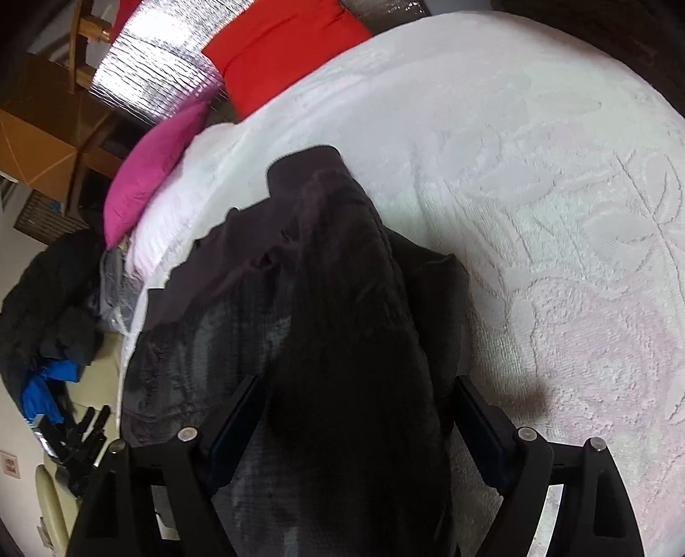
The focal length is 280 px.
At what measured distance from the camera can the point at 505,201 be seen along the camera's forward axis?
0.141 meters

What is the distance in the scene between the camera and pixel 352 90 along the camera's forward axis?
295 millimetres

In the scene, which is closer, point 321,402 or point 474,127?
point 321,402

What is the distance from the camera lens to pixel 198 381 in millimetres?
142

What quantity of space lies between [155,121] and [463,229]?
112.8 cm

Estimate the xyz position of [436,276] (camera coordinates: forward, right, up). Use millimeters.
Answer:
(119, 42, 1)

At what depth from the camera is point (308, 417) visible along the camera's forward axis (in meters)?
0.098

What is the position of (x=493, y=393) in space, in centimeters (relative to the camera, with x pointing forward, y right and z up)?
(11.0, 7.3, -5.4)

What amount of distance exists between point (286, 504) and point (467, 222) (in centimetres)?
17.7

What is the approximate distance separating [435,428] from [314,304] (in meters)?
0.068

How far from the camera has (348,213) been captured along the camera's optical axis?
0.130m

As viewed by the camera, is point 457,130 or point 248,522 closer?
point 248,522

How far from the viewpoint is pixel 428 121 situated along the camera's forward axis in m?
0.202

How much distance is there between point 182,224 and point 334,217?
1.796 ft

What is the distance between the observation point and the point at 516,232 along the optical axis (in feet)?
0.430

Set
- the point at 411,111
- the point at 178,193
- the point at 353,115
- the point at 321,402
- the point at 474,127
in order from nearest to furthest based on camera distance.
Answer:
1. the point at 321,402
2. the point at 474,127
3. the point at 411,111
4. the point at 353,115
5. the point at 178,193

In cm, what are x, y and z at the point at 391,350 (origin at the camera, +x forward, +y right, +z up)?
(9.5, 1.8, -2.6)

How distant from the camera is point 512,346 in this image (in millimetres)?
112

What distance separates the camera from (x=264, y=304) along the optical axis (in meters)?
0.142

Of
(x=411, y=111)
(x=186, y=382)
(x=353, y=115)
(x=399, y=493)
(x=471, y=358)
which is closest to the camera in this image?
(x=399, y=493)

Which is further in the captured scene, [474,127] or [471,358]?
[474,127]

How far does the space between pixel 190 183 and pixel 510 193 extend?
589mm
